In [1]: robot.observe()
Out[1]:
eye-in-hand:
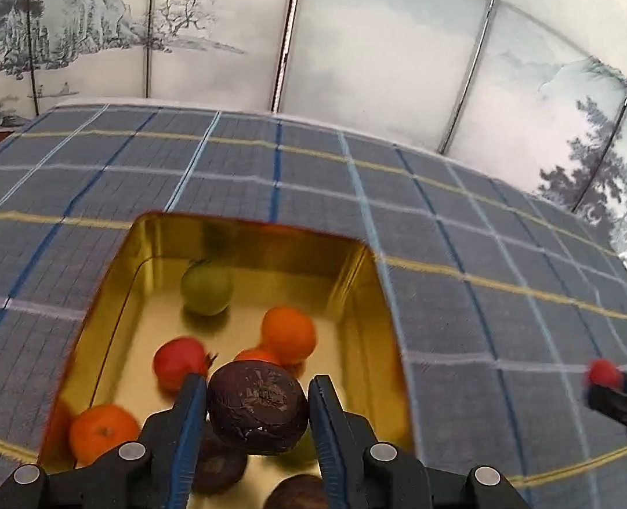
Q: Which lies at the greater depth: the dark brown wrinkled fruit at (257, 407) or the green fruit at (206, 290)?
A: The green fruit
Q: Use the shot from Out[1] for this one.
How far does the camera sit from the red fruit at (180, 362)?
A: 18.0 centimetres
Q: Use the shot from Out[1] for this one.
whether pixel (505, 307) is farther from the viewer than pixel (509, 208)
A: No
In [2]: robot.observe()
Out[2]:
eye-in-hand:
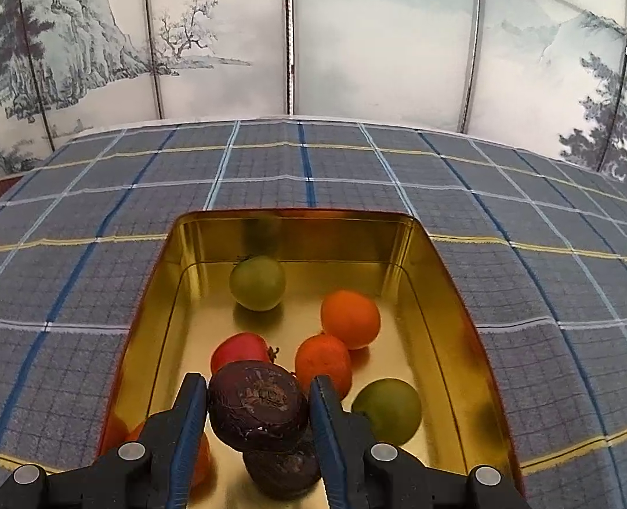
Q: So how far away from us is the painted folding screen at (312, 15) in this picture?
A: 75.0 centimetres
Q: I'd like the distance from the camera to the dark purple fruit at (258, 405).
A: 10.5 centimetres
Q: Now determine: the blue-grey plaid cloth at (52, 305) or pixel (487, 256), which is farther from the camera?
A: Pixel (487, 256)
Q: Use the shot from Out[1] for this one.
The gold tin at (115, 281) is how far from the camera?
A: 19.7 centimetres
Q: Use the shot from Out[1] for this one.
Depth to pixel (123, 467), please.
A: 6.0 centimetres
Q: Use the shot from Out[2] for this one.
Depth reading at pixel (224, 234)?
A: 25.1 centimetres
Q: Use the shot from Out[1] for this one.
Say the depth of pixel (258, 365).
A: 11.8 centimetres
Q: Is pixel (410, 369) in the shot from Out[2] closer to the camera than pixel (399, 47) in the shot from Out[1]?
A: Yes
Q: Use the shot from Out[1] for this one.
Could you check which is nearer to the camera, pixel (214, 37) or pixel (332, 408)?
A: Pixel (332, 408)
